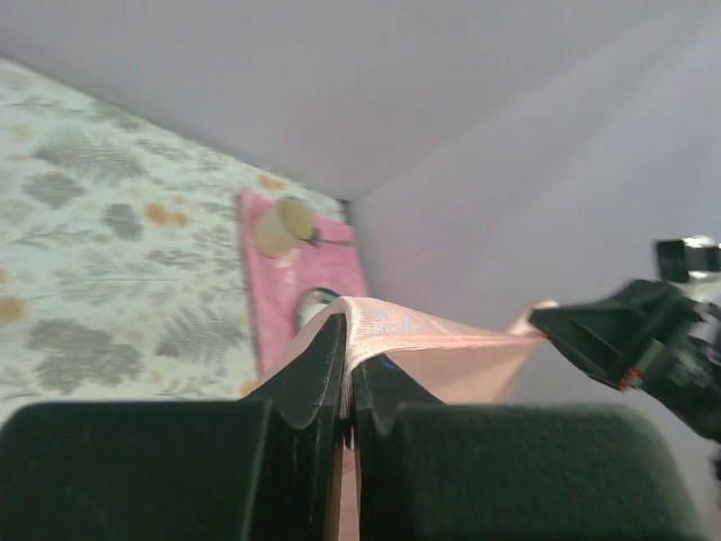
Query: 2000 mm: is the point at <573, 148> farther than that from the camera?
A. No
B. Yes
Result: A. No
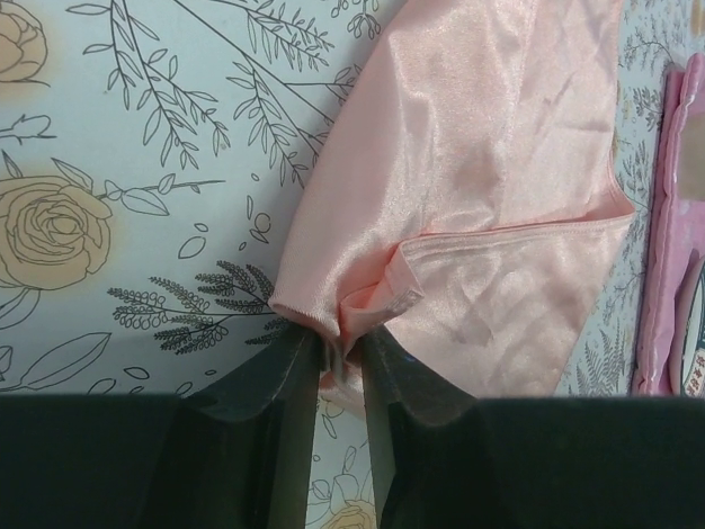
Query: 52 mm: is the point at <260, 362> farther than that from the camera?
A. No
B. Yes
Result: B. Yes
